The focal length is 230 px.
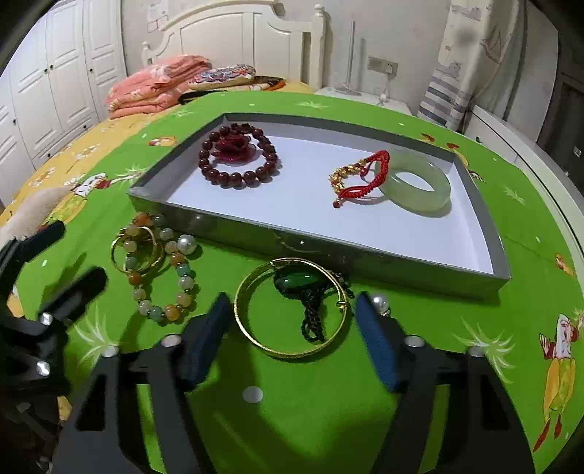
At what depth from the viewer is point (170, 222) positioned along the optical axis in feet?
0.479

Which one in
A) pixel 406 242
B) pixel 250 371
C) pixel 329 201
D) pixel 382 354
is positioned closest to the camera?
pixel 382 354

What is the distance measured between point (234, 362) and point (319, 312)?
0.054 metres

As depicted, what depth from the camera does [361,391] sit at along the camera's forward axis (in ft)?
0.300

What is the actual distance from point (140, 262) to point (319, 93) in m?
1.180

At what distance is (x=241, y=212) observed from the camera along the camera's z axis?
0.548 ft

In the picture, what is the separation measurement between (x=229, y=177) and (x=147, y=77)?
1.410 m

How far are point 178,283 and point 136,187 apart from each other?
0.092 m

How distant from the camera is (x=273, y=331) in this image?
4.46 inches

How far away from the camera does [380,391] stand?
9.1 centimetres

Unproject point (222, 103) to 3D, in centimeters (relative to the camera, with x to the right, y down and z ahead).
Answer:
(-14.3, -27.4, 37.3)

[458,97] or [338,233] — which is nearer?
[338,233]

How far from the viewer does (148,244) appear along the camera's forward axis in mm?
148

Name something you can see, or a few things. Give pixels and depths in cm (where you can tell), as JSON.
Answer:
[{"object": "green pendant", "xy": [296, 283], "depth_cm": 12.6}, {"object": "grey tray", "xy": [329, 253], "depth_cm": 12.1}, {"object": "red cord bracelet", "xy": [360, 179]}, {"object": "green cartoon cloth", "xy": [341, 413], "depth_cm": 8.4}, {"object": "pale jade bangle", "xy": [412, 201]}, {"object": "gold bangle", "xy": [292, 353]}]

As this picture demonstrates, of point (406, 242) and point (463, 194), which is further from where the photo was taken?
point (463, 194)

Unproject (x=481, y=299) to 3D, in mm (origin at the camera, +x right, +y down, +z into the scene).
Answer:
(135, 42, 116)

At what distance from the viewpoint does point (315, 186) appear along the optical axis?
0.187m

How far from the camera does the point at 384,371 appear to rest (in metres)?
0.066
